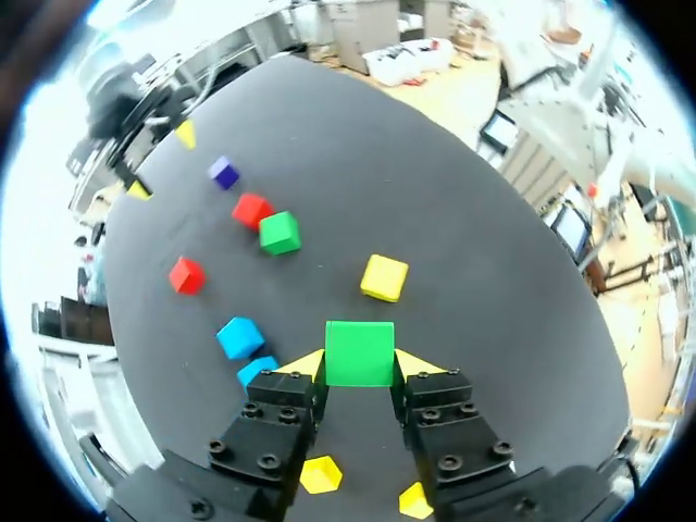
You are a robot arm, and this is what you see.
Q1. Find the distance between point (512, 382) and the camera. Tell me briefly.
A1. The range from the camera to point (512, 382) is 17.2 cm.

Q2. nearer the camera? point (353, 355) or point (355, 72)
Tell me briefly.
A2. Of point (355, 72) and point (353, 355), the one nearer the lens is point (353, 355).

Q3. Is point (238, 146) further back in the scene than point (456, 197)? Write 1 for yes and 0 for no.
A3. 1

